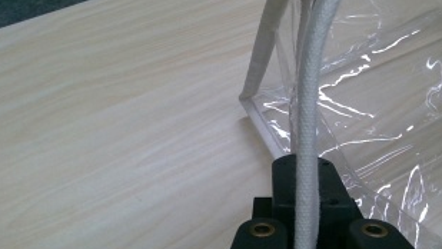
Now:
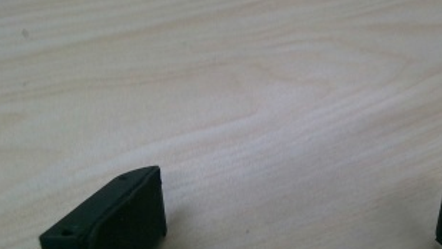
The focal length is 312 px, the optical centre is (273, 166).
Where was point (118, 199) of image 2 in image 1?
on the gripper
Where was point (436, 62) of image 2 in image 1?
out of view
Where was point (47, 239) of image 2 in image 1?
on the gripper
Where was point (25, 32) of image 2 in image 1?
out of view
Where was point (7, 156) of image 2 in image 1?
out of view
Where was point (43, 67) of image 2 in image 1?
out of view
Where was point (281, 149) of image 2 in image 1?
out of view
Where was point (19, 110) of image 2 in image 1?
out of view
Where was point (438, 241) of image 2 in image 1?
on the gripper
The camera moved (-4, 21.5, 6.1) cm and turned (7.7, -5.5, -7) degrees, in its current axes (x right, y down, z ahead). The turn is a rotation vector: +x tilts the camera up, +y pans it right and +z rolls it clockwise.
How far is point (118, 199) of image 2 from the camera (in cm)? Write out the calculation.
Match in image 1: it moves with the camera, so can't triangulate
Depth by eye ≈ 7.1 cm
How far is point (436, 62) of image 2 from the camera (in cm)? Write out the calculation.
Match in image 1: out of view, so can't triangulate
Depth by eye ≈ 13.7 cm
